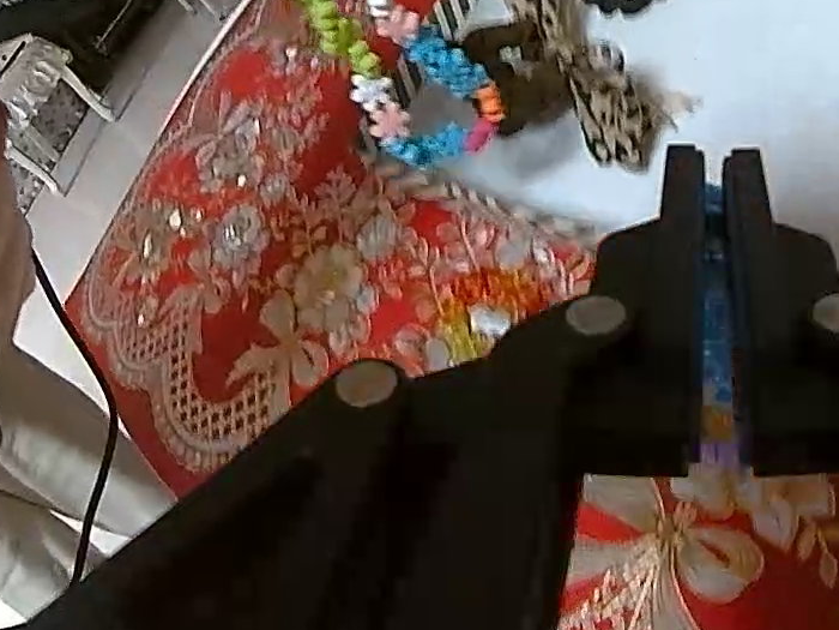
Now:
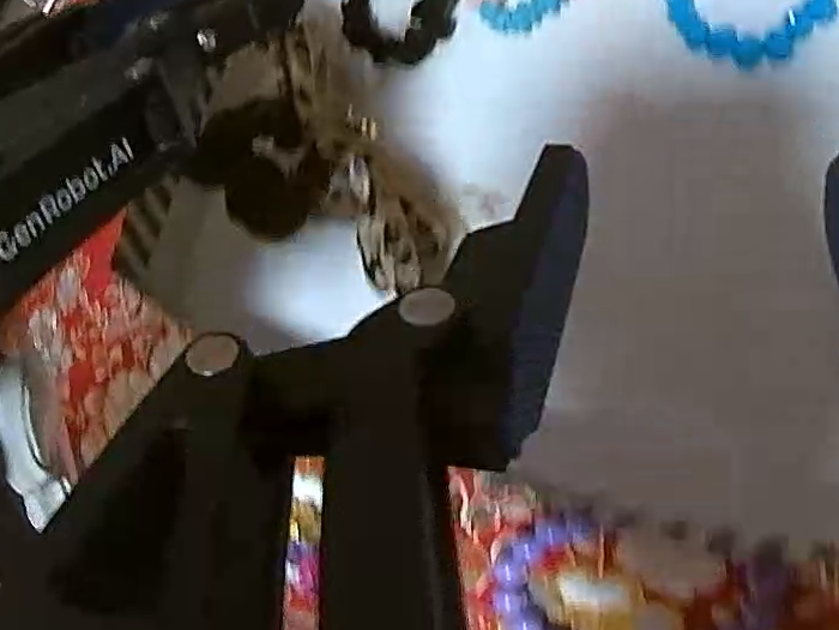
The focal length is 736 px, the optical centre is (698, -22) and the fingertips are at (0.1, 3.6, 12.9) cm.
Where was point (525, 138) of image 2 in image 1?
[718, 62]
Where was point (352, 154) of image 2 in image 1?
[582, 64]
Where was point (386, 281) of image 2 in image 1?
[606, 151]
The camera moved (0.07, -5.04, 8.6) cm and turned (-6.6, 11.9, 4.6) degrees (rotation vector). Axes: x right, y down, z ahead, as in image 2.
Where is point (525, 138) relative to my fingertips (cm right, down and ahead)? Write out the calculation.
In image 1: (718, 62)
Lens distortion: small
With the camera's turn undone = (718, 62) rotated by (6.6, -11.9, -4.6) degrees = (567, -18)
Parallax in y = -18 - 138 = -156 px
Pixels from centre = -18 - (-22) = 4 px
Depth = (focal length · move down - pixels from centre · move ahead) / parallax = (736 · (-5.04) - 4 · 8.6) / (-156) = (-3709.44 - 34.4) / (-156) = -3743.84 / (-156) = 24.0 cm
Right of the camera ≈ -5.9 cm
Down from the camera ≈ 5.4 cm
From the fingertips = (right, down, depth) - fingertips = (-5.9, 5.4, 24.0) - (0.1, 3.6, 12.9) = (-6.0, 1.8, 11.1) cm
Between the fingers? no
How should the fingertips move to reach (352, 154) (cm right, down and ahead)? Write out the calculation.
In image 1: (582, 64)
Lens distortion: too large to triangulate
Depth ≈ 21.7 cm
Right of the camera ≈ -11.3 cm
Down from the camera ≈ 5.8 cm
From the fingertips = (right, down, depth) - fingertips = (-11.3, 5.8, 21.7) - (0.1, 3.6, 12.9) = (-11.4, 2.2, 8.8) cm
Between the fingers? no
